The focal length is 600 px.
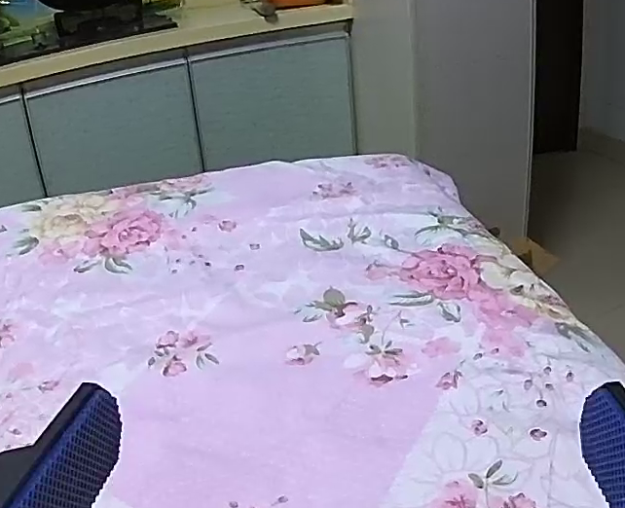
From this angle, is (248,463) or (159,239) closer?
(248,463)

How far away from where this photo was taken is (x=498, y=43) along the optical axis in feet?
3.84

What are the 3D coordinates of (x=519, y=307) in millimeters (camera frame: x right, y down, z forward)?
(141, 37, 395)

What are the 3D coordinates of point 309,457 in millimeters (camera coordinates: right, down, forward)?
(-3, 108, 306)

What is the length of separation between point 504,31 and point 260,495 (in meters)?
1.14

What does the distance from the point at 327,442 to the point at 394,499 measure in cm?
5.4

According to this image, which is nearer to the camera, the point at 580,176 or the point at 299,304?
the point at 299,304

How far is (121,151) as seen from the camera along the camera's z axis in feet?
4.11

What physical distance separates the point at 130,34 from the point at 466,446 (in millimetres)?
1189

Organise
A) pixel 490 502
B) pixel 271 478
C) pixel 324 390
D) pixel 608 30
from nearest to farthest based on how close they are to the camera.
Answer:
pixel 490 502 → pixel 271 478 → pixel 324 390 → pixel 608 30

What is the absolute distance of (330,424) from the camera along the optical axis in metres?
0.33

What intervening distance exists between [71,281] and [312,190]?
0.835ft

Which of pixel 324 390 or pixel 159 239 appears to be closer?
pixel 324 390

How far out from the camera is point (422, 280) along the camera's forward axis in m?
0.43

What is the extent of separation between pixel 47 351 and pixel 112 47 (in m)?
0.94

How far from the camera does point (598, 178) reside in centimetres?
222.9

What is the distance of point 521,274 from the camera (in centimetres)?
43.6

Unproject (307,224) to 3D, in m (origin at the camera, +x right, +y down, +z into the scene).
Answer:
(-0.005, -0.026, 0.536)

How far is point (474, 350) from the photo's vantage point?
36.2cm

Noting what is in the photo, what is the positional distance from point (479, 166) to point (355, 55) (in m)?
0.38

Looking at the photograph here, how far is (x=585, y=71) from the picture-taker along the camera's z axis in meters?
2.39

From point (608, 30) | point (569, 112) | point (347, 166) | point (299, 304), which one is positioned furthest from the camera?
point (569, 112)

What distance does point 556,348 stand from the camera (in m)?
0.35
